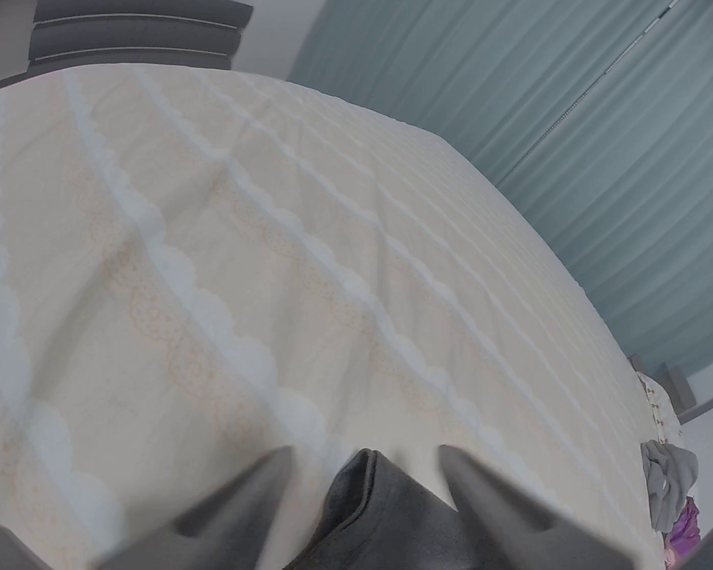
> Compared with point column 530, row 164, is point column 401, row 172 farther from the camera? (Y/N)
N
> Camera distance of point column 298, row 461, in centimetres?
8.6 cm
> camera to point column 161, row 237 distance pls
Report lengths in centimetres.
11.4 cm
